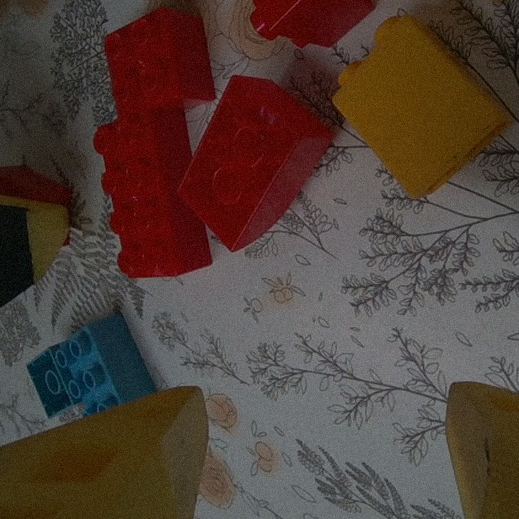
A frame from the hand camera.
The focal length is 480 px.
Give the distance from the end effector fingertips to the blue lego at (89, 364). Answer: 0.177 m from the fingertips.
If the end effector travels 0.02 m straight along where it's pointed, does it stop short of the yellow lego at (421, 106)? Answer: yes
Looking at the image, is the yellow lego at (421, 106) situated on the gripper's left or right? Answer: The yellow lego at (421, 106)? right.
